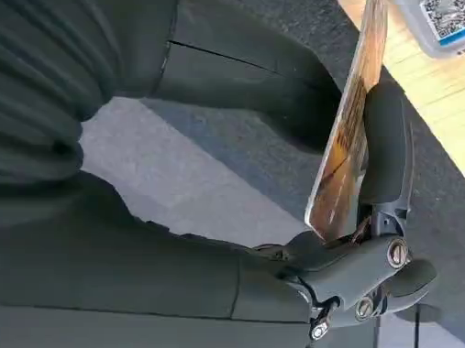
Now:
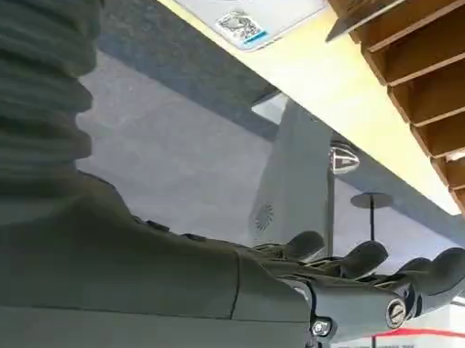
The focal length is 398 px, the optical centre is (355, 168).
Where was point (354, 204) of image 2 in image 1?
[399, 317]
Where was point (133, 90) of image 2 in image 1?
[195, 168]
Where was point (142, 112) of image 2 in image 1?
[199, 191]
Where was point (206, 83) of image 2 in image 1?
[267, 168]
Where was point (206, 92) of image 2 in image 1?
[266, 176]
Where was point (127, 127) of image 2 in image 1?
[180, 205]
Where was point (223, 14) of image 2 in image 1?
out of view
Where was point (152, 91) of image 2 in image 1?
[214, 171]
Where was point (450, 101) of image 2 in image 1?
out of view
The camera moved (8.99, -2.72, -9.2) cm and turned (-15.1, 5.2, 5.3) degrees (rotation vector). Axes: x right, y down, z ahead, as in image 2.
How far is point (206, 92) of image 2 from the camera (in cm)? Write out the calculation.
Same point in image 1: (266, 176)
Lens distortion: small
With the camera's turn undone = (266, 176) rotated by (15.1, -5.2, -5.3) degrees = (220, 79)
Shift in x = 220 - 206 = 14 px
Pixels from centre = 220 - 355 = -135 px
Depth = (focal length * move right - pixels from centre * move ahead) / shift = (398 * 8.99 - (-135) * (-9.2)) / 14 = (3578.02 - 1242) / 14 = 2336.02 / 14 = 166.9 cm
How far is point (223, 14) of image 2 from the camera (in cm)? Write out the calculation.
Same point in image 1: out of view, so can't triangulate
Estimated depth ≈ 23.4 cm
